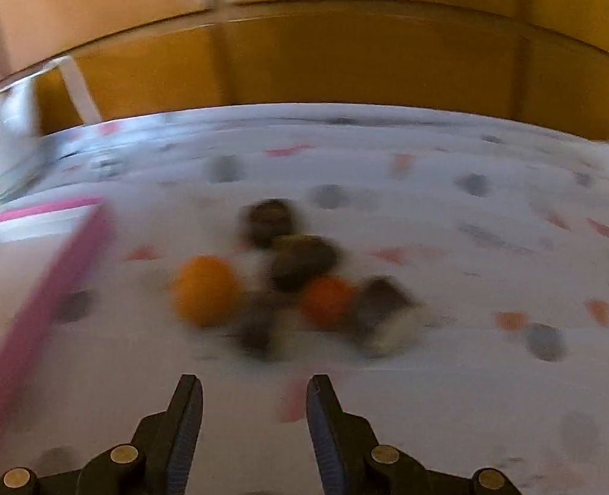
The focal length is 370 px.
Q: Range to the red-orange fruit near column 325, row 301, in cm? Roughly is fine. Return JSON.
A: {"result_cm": 19}
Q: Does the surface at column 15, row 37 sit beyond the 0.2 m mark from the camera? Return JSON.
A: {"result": true}
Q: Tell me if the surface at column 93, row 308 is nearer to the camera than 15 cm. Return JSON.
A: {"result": false}
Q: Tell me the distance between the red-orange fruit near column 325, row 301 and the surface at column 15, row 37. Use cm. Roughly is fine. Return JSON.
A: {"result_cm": 61}
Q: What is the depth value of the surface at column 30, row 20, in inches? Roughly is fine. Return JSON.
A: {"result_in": 14}
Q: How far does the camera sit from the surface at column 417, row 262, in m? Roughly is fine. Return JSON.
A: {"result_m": 0.24}
